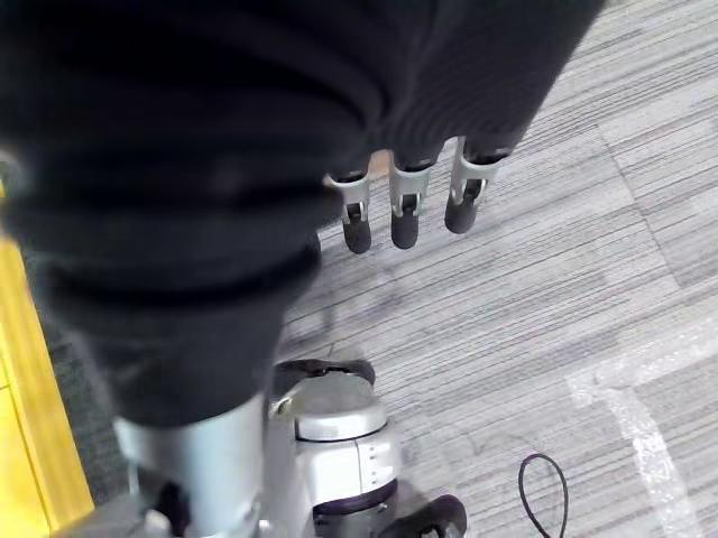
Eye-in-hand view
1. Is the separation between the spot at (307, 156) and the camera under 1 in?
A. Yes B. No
B. No
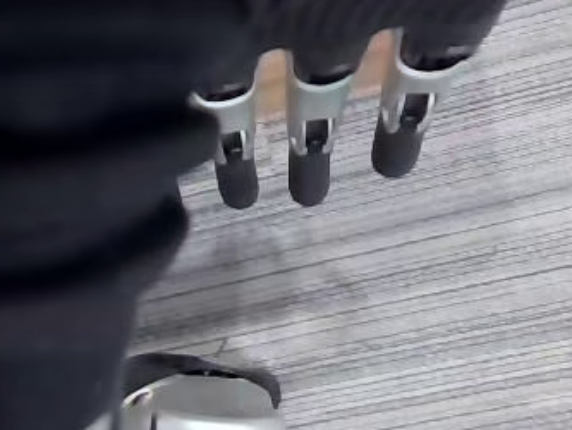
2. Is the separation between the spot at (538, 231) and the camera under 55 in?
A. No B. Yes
B. Yes
